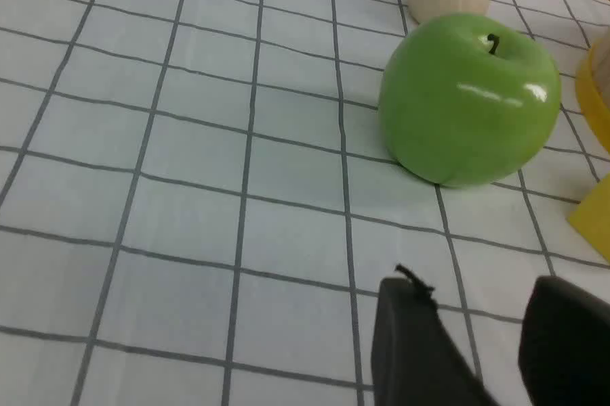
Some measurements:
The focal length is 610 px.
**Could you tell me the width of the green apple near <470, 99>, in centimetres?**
7.7 centimetres

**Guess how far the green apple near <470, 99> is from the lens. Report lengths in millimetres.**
260 millimetres

